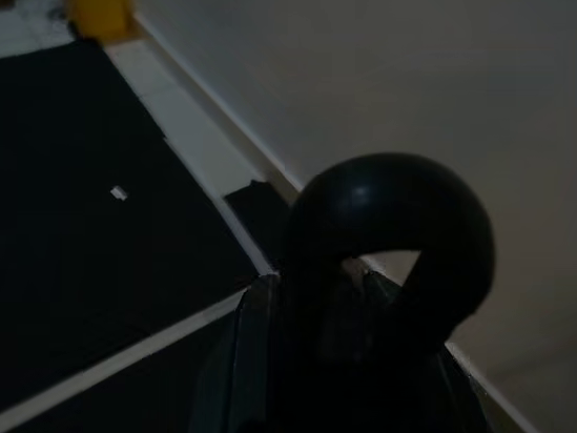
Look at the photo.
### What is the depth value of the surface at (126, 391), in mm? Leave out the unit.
861

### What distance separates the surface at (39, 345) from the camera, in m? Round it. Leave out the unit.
0.90

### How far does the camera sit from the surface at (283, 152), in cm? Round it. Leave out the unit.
113

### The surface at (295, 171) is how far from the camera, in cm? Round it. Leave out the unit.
111

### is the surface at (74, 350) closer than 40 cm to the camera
no

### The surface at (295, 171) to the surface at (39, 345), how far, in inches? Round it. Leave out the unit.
28

